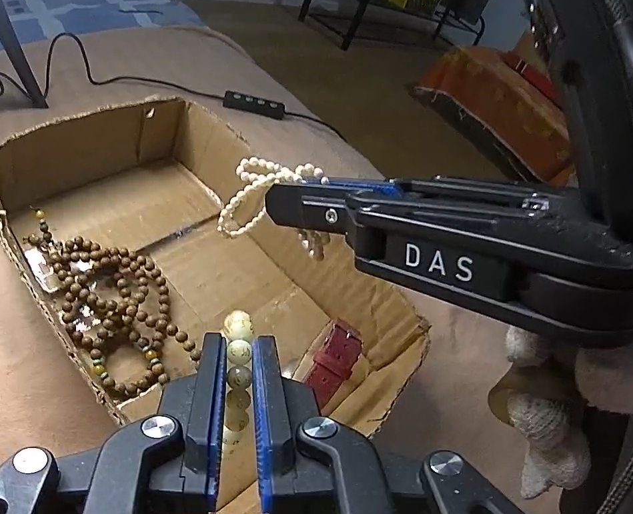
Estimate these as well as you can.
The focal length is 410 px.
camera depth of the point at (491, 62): 146 cm
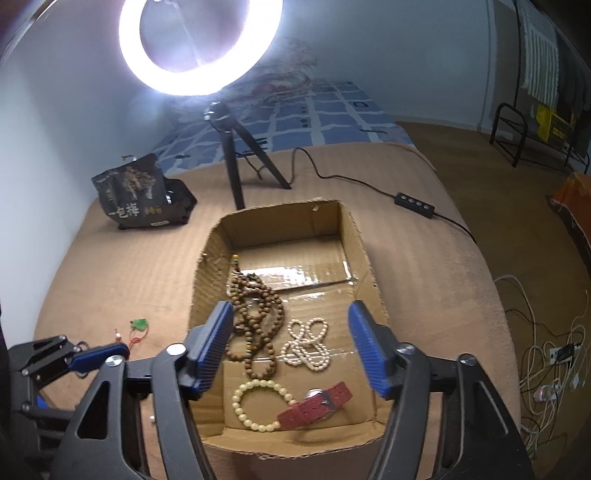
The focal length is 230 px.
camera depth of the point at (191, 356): 7 cm
